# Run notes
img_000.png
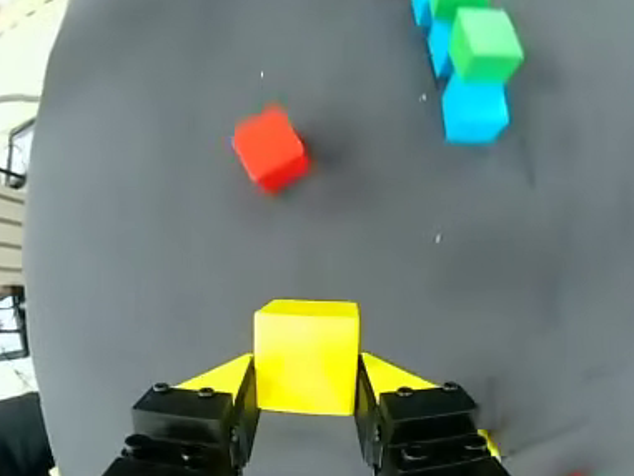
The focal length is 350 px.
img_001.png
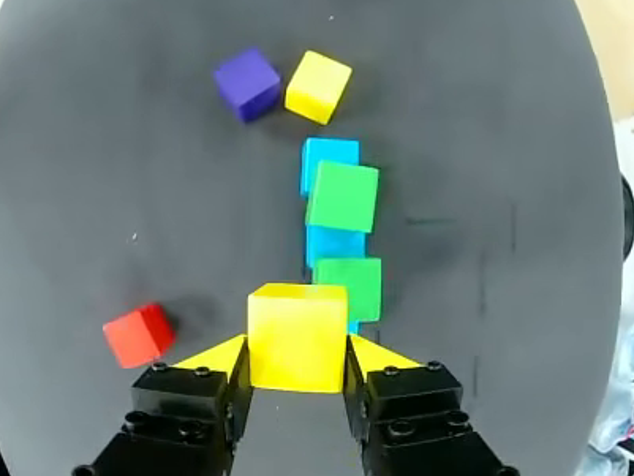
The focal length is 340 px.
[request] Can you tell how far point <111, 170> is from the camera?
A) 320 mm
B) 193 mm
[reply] B) 193 mm
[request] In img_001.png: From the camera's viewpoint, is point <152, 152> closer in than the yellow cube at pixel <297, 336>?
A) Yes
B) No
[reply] B) No
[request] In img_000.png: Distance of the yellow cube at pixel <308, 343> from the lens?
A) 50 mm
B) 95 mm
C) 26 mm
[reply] B) 95 mm
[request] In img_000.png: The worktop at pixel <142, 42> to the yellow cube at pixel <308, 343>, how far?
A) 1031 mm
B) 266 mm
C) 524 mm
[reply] B) 266 mm
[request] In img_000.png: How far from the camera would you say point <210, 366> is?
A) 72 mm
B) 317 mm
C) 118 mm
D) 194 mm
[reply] D) 194 mm
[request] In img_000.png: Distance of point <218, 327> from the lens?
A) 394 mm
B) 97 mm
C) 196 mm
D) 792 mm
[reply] C) 196 mm
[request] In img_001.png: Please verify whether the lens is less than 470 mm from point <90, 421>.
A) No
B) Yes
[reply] B) Yes
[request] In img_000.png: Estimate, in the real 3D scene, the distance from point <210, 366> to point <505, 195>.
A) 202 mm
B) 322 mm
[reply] A) 202 mm
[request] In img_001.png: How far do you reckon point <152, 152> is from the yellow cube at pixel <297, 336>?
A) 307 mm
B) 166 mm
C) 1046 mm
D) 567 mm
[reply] B) 166 mm
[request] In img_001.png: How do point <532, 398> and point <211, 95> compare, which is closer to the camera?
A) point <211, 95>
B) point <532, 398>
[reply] A) point <211, 95>
